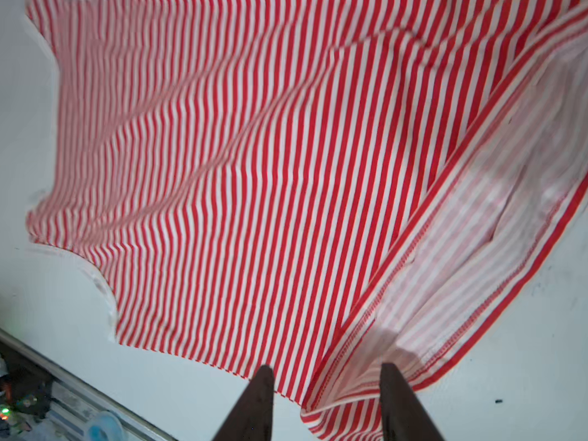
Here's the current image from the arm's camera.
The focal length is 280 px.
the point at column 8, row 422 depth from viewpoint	418 mm.
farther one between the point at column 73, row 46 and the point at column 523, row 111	The point at column 73, row 46.
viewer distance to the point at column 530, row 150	182 mm.
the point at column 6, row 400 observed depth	418 mm.
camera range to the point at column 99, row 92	311 mm.
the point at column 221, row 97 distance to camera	263 mm.
